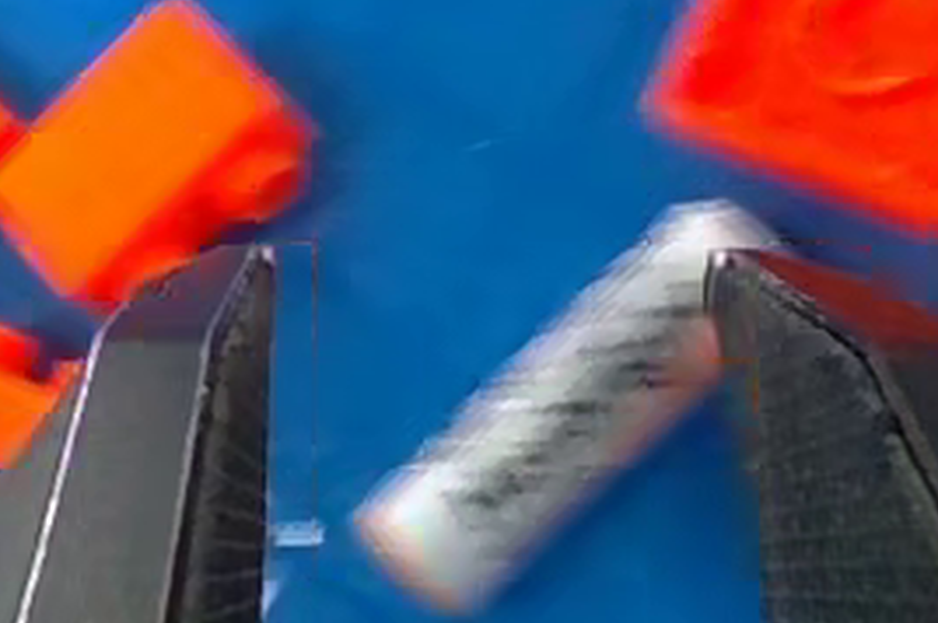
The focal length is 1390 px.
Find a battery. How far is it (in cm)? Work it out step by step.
Location: (558, 407)
Endpoints: (394, 580), (765, 229)
Apparent size = sqrt((765 - 394)^2 + (580 - 229)^2) = 511 px
Actual size ≈ 5.1 cm
Distance from the camera = focal length * actual size / apparent size = 1390 * 5.1 / 511 = 13.9 cm
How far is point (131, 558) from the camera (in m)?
0.07
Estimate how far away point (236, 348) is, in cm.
8.5
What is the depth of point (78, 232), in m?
0.15
